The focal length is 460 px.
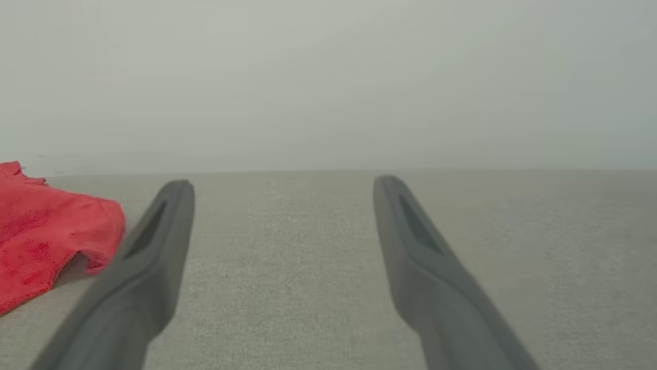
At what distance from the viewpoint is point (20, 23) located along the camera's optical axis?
57.5 cm

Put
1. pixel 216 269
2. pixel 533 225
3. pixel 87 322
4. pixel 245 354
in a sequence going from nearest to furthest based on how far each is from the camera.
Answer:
pixel 87 322, pixel 245 354, pixel 216 269, pixel 533 225

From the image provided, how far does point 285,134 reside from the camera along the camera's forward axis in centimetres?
67.9

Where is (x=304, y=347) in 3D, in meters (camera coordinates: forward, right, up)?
(0.276, -0.015, -0.097)

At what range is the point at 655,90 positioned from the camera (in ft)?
2.303

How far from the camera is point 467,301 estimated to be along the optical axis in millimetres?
72

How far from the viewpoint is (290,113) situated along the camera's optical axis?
0.666 m

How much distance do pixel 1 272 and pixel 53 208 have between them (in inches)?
2.26

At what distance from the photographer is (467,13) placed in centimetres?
62.1

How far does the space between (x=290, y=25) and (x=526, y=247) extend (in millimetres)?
412

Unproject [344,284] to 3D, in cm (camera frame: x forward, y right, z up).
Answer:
(32.5, 1.1, -6.9)

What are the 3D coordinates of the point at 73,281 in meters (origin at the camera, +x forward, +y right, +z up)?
(0.316, -0.181, -0.069)

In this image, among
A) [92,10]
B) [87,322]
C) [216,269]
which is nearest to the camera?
[87,322]

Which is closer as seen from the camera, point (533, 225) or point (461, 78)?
point (533, 225)

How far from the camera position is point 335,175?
489 mm

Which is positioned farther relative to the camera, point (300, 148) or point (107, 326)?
point (300, 148)

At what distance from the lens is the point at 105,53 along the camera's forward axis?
60.4 cm

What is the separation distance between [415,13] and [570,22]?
224 millimetres

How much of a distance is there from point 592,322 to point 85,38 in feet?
2.127

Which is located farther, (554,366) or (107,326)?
(554,366)

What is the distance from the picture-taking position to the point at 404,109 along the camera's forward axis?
0.677m

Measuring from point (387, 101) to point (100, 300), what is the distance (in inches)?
24.70

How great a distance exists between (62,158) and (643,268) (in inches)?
28.75
